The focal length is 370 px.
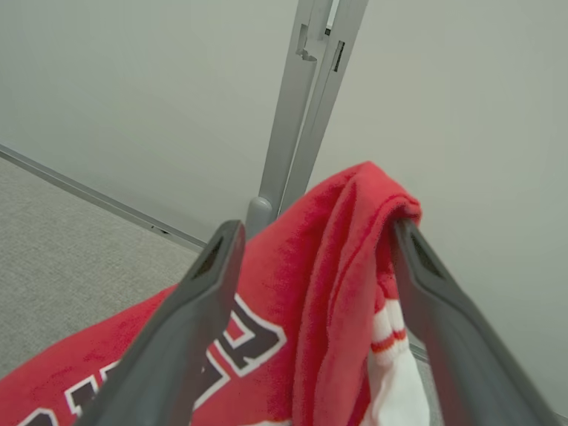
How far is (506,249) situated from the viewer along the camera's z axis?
46.9cm

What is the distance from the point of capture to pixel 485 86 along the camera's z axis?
15.03 inches

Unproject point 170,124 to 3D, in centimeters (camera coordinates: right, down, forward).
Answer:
(-17.4, -13.6, 56.6)

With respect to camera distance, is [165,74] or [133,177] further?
[133,177]

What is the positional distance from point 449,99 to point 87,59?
1.721 feet

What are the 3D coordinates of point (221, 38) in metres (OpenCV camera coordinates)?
(-0.081, -0.226, 0.468)

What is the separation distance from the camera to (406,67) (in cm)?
40.1

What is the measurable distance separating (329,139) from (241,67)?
14.9 centimetres

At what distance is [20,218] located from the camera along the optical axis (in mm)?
314

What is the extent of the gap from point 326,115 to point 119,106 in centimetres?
34.0

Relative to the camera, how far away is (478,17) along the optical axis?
35.2 cm

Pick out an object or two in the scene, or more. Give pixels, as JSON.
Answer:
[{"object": "garment", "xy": [332, 283]}]

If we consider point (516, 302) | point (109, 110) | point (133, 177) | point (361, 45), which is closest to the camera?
point (361, 45)

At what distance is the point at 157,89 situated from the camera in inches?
21.36

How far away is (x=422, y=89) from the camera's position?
40.7cm

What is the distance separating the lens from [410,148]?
44.6 cm

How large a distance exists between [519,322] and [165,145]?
0.601 m

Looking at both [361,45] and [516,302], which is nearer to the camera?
[361,45]
